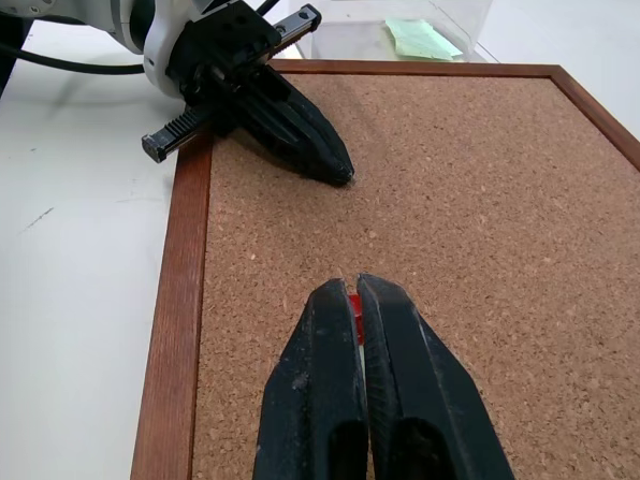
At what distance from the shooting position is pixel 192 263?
0.182 metres

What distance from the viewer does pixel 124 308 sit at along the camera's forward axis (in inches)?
6.94

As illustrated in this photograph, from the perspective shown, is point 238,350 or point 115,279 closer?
point 238,350

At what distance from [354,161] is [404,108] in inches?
2.79

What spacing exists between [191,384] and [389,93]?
23.2 centimetres

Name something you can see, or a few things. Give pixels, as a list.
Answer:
- red pushpin [355, 307]

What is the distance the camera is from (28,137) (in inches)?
9.83

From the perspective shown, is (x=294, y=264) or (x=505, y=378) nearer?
(x=505, y=378)

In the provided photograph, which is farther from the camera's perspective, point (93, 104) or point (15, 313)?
point (93, 104)

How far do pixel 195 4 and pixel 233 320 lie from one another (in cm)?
14.1

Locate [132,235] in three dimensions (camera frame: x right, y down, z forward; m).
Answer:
(-0.091, -0.002, 0.204)

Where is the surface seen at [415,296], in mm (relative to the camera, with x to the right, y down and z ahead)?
(41, 24, 182)

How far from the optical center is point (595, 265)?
20.4cm

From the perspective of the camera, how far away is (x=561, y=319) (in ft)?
0.594

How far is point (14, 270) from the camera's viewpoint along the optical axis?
0.186 m

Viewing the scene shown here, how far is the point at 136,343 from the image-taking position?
166 mm

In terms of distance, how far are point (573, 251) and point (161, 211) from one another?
0.208 metres

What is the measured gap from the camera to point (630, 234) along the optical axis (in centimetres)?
22.1
